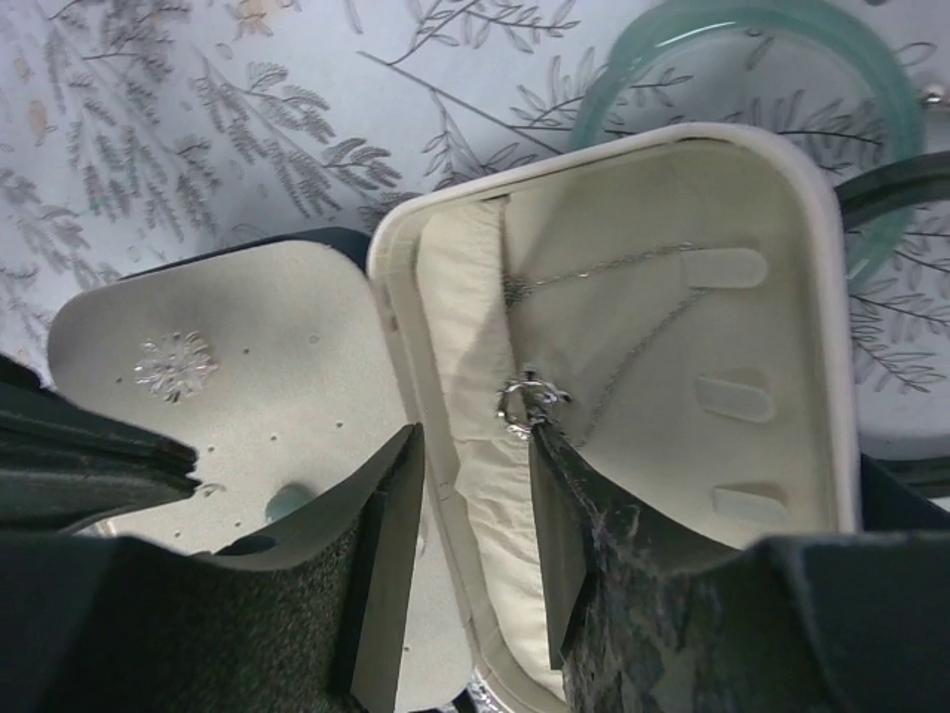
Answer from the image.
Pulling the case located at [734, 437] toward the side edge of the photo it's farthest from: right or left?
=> Left.
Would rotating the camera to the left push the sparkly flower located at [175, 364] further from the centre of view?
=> No.
